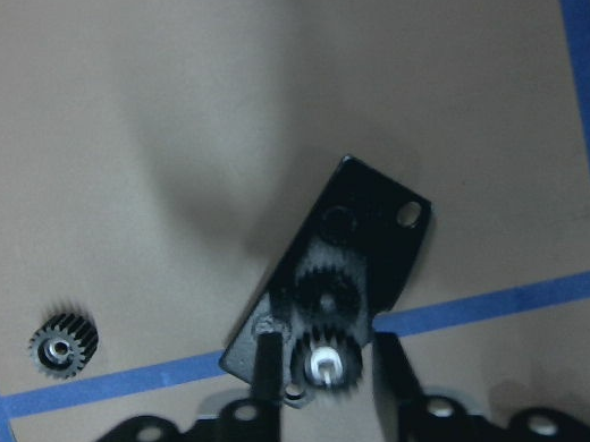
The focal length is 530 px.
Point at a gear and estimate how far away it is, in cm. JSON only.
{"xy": [62, 345], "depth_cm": 19.0}
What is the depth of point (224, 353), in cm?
18.9
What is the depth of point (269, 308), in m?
0.182
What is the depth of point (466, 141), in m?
0.177
